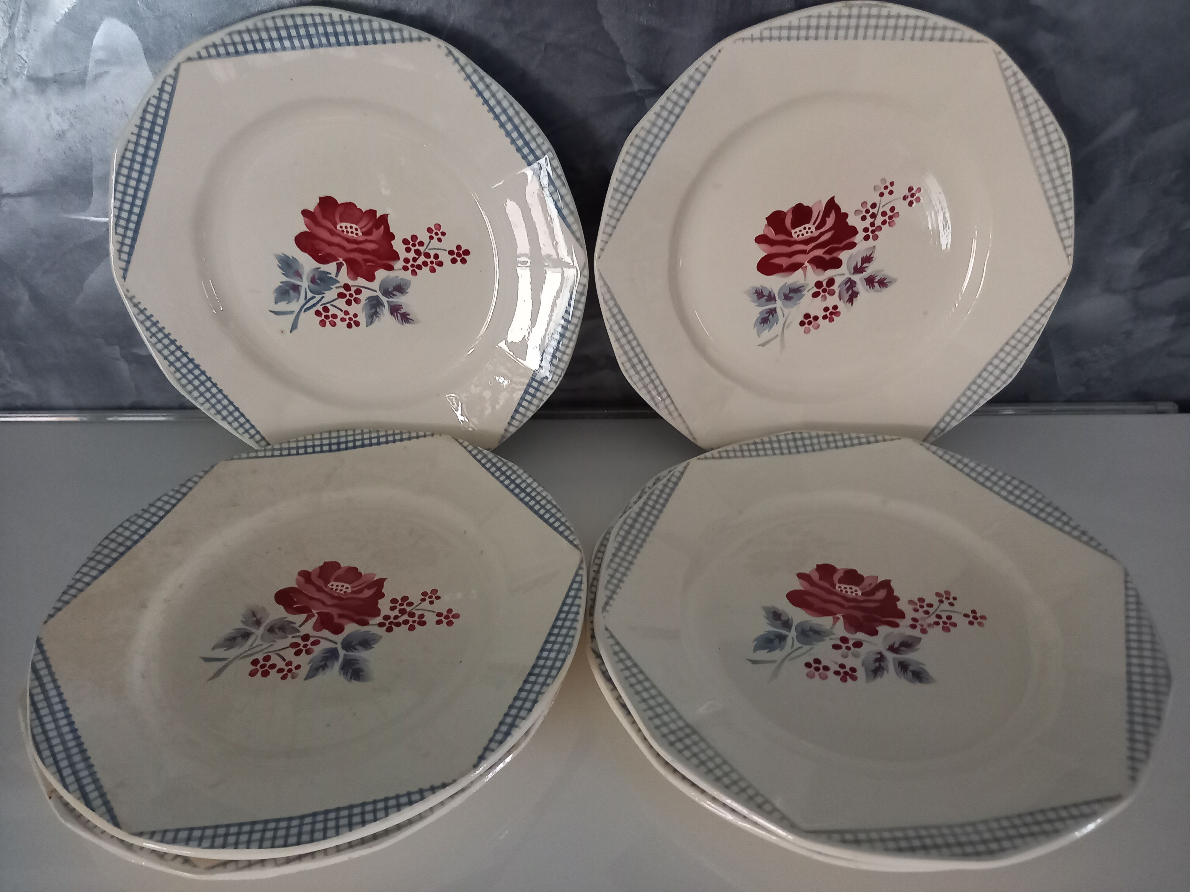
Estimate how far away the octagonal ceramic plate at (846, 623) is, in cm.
38.5
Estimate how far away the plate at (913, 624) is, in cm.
38.5
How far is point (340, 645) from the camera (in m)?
0.38
